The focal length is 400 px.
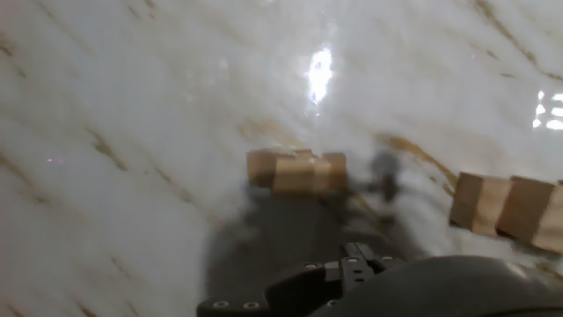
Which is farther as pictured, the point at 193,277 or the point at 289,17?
the point at 193,277

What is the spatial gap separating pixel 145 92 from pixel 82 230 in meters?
0.150

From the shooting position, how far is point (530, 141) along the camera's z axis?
1.256 feet

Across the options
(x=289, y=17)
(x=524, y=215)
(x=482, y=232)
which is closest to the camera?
(x=524, y=215)

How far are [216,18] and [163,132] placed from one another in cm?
11.8

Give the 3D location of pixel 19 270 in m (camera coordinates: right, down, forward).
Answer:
(-0.266, 0.110, 0.397)

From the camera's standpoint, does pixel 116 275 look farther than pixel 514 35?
Yes

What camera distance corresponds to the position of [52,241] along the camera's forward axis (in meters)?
0.394

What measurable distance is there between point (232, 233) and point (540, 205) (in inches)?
10.37

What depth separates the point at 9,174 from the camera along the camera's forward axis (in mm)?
385

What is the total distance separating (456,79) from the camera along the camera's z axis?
37.6 cm

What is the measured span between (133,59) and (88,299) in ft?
0.794

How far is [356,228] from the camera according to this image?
1.289ft

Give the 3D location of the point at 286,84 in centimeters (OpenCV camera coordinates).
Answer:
(-0.1, -7.2, 37.6)

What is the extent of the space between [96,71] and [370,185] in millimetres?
281

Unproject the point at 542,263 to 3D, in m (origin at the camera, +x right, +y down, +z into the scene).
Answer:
(0.254, 0.103, 0.396)

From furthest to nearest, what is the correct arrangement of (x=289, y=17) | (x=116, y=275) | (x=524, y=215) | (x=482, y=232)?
1. (x=116, y=275)
2. (x=289, y=17)
3. (x=482, y=232)
4. (x=524, y=215)

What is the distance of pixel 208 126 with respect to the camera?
0.380 metres

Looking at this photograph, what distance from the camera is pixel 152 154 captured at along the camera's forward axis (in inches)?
15.10

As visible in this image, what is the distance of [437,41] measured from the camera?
37.1 cm

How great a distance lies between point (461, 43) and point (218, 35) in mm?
226

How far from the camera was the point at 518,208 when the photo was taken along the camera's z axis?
0.320 m

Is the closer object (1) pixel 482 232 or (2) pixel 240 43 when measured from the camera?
(1) pixel 482 232
